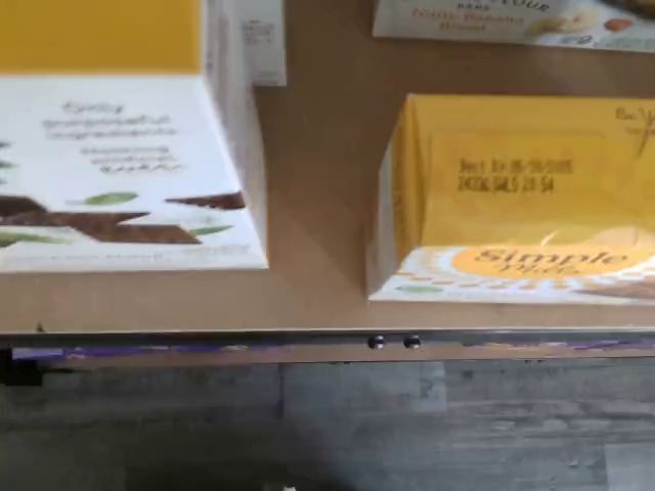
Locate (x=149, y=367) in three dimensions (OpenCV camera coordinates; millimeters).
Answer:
(-304, 181, 1012)

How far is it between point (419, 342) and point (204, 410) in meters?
0.734

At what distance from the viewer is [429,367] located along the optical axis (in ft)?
3.371

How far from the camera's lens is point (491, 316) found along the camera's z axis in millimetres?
301

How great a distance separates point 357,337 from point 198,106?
223 millimetres

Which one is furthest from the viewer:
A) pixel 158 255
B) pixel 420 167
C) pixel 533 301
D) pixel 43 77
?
pixel 533 301

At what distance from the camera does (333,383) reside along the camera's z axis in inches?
40.03

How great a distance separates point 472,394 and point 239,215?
2.942ft

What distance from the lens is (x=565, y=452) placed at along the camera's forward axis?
1.011m

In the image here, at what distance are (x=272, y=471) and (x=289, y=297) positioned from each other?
2.511 feet

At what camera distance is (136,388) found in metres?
1.005

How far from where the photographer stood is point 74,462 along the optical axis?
3.215 ft

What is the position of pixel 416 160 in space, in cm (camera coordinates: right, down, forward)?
(2.2, -2.7, 17.4)

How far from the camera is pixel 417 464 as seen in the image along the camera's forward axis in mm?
997

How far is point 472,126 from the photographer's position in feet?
0.565

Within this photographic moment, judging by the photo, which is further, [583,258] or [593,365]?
[593,365]

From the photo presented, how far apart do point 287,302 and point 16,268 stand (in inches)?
4.76

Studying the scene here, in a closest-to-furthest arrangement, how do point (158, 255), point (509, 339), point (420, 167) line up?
point (420, 167)
point (158, 255)
point (509, 339)

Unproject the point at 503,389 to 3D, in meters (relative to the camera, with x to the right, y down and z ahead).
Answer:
(0.276, 0.220, 1.026)

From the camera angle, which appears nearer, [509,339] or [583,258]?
[583,258]

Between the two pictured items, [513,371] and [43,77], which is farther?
[513,371]

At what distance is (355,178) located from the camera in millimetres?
309

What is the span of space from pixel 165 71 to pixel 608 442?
1.080 metres
